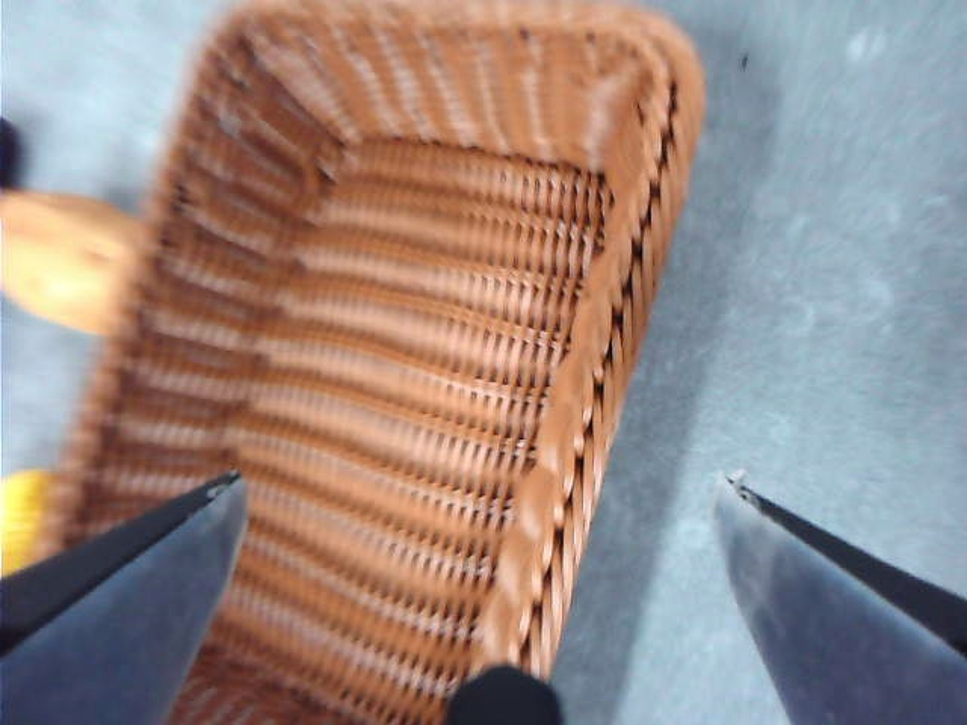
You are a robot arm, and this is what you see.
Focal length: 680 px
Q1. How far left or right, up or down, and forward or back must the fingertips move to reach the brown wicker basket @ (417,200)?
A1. left 3.1 cm / up 3.3 cm / forward 16.9 cm

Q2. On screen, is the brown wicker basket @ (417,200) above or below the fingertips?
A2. above

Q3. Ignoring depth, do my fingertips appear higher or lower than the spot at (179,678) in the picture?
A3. higher

